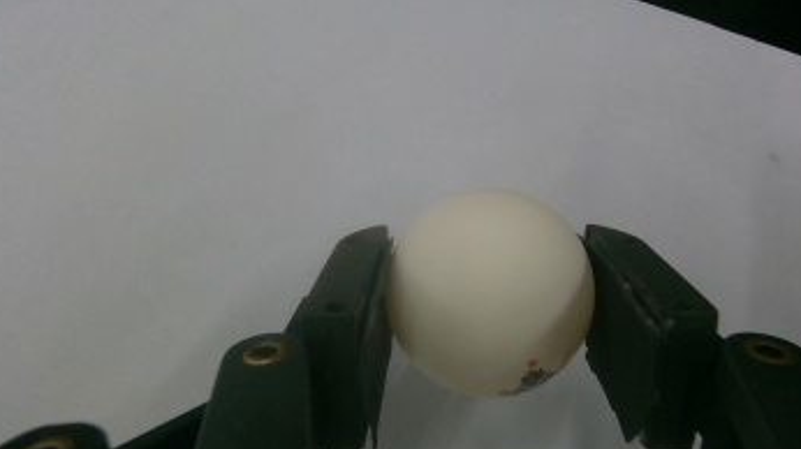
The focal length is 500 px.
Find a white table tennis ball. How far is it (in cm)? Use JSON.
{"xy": [489, 285], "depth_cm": 6.8}
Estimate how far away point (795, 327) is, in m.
0.150
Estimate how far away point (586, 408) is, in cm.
12.6
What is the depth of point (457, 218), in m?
0.074
